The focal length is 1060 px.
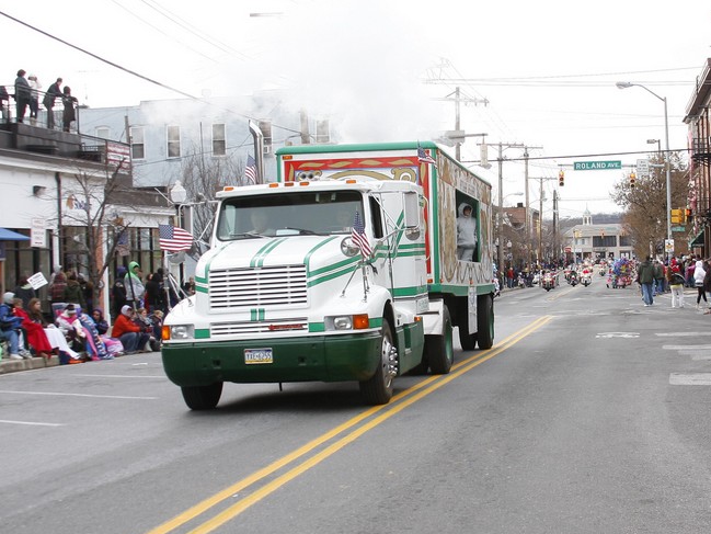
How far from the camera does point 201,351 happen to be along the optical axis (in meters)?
11.7

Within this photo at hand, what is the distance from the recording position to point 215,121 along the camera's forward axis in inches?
1782

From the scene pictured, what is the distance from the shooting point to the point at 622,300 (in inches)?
1848

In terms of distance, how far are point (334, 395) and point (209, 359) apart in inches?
97.9

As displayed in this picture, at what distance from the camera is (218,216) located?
42.5 feet

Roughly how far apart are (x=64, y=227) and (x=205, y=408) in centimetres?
2055

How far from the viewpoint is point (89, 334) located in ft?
72.0

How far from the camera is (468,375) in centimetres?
1573

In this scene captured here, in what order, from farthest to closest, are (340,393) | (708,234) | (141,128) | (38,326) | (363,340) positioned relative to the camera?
(708,234) > (141,128) > (38,326) > (340,393) > (363,340)

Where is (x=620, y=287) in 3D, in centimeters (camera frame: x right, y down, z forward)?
(1897, 149, 7531)

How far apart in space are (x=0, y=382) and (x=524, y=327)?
14.9 meters

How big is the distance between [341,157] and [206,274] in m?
3.93

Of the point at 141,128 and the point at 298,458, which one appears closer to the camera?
the point at 298,458

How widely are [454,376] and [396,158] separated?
332 cm

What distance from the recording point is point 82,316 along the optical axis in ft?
72.5

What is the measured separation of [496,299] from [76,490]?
162 feet

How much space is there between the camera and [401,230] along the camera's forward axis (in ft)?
45.4

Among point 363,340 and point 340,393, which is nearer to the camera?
point 363,340

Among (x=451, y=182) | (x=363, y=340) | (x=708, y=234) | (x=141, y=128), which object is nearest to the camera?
(x=363, y=340)

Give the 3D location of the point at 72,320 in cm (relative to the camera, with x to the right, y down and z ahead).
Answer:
(-575, 109, 2179)

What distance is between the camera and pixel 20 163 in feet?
98.5

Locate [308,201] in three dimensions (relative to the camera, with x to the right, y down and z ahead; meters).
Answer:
(-0.57, -0.80, 12.91)

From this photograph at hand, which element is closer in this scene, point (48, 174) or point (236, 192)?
point (236, 192)
